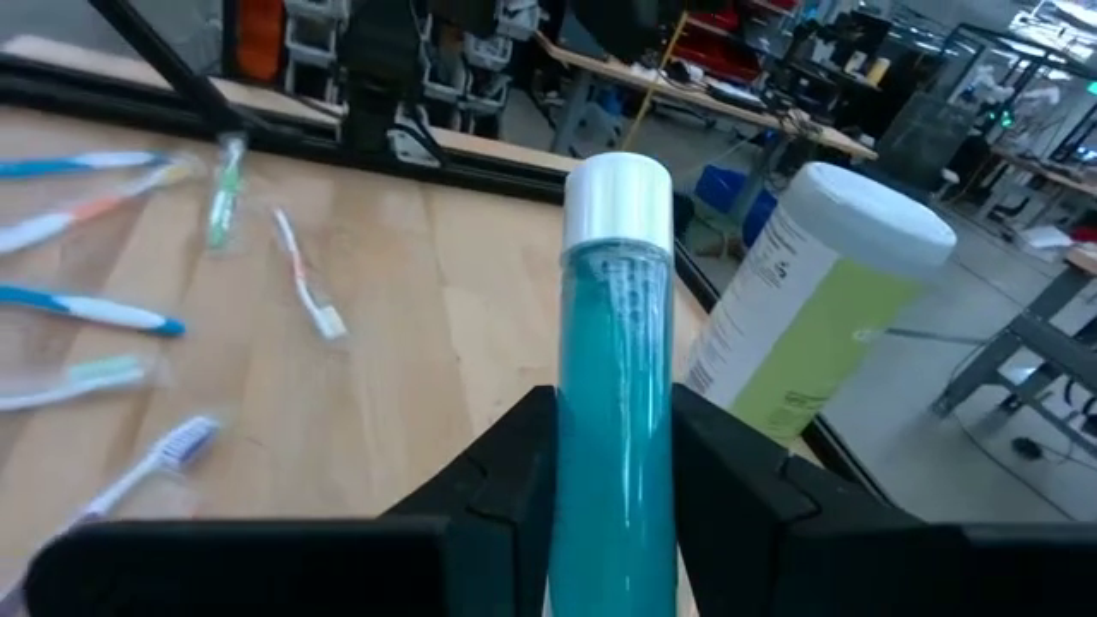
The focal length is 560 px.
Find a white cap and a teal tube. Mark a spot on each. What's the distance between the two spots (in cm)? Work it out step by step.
White cap: at (619, 194), depth ~ 10.7 cm
Teal tube: at (614, 564), depth ~ 8.2 cm
Gap across the image ~ 6.0 cm
Depth gap = 10.7 - 8.2 = 2.5 cm
Distance = sqrt(gap across the image**2 + depth gap**2) = sqrt(6.0**2 + 2.5**2) = 6.5 cm
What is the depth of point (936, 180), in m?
3.444
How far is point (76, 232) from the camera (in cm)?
39.7
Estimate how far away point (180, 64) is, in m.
0.521
